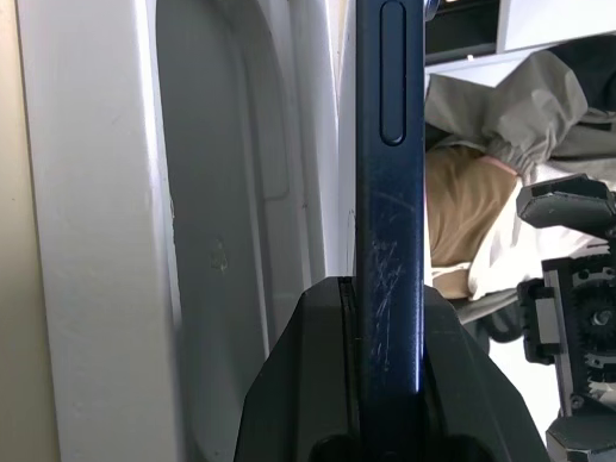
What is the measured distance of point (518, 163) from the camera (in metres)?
0.84

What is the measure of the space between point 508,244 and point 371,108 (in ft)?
2.85

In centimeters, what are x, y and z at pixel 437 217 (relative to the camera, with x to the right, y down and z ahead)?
(23.1, -2.4, 83.3)

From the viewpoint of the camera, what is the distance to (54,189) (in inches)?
3.07

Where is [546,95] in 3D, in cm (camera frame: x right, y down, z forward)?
(41.9, -23.8, 81.8)

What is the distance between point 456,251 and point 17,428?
2.760 ft

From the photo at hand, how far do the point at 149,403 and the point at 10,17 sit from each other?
67mm

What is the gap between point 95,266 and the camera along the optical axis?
0.250ft

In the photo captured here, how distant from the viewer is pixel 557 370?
187 millimetres

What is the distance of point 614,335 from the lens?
0.594 feet

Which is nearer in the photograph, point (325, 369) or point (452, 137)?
point (325, 369)

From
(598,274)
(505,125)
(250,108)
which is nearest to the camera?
(250,108)

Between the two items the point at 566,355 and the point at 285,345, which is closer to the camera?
the point at 285,345

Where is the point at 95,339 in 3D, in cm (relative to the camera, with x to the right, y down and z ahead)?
(-3.4, 1.8, 7.6)

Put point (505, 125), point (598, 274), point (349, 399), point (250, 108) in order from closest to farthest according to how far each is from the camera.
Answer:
point (349, 399) < point (250, 108) < point (598, 274) < point (505, 125)

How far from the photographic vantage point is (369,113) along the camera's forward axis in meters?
0.06

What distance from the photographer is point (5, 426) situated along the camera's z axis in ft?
0.24

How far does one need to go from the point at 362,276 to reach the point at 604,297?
16.9cm

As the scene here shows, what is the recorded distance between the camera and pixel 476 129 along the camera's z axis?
0.86 m

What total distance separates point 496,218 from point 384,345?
84.0 centimetres

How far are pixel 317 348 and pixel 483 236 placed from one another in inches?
32.75

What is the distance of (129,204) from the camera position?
7.6 centimetres

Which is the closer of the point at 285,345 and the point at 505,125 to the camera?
the point at 285,345
